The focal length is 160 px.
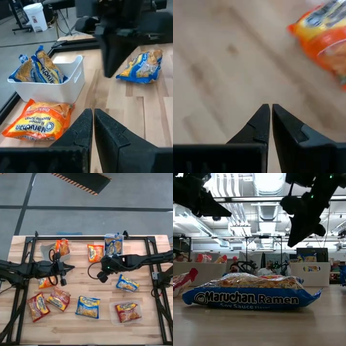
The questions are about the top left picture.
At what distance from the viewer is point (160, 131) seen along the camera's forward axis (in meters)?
0.308

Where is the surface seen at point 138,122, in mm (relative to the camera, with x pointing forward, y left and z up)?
(335, -110, -76)

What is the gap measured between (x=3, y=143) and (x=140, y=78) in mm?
374

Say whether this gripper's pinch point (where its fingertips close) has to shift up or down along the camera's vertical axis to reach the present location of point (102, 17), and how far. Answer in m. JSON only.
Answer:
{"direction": "up", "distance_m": 0.129}

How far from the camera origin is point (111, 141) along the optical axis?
0.216 ft

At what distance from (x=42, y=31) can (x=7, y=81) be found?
2.063m

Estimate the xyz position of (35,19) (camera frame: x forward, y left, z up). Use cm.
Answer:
(365.3, 122.3, 158.5)

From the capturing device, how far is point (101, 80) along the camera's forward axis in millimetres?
473

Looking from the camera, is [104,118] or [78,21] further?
[78,21]

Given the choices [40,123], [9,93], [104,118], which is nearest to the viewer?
[104,118]

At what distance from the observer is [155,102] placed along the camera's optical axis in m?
0.369

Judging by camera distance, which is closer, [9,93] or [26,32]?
[9,93]

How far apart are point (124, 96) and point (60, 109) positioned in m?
0.165

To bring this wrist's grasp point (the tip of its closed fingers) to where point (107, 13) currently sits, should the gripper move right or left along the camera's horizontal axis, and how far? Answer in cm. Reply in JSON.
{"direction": "right", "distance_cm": 2.6}

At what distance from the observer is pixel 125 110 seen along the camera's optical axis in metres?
0.366

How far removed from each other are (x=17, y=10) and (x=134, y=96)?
4.865m

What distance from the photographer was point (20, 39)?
370.2cm

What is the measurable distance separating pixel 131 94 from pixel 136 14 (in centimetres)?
21.5

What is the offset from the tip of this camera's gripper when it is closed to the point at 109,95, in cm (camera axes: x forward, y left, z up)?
(30.4, -5.6, -0.5)

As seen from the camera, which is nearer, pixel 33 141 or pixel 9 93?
pixel 33 141

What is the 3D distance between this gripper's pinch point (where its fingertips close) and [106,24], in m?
0.186

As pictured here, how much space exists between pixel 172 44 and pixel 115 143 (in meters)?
0.596

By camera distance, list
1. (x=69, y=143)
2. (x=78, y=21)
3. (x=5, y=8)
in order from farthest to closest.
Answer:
(x=5, y=8) > (x=78, y=21) > (x=69, y=143)

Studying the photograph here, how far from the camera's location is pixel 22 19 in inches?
171.46

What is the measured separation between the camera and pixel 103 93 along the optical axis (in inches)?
16.78

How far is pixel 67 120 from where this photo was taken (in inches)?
13.90

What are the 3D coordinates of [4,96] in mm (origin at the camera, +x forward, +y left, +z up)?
(2012, 1092, -138)
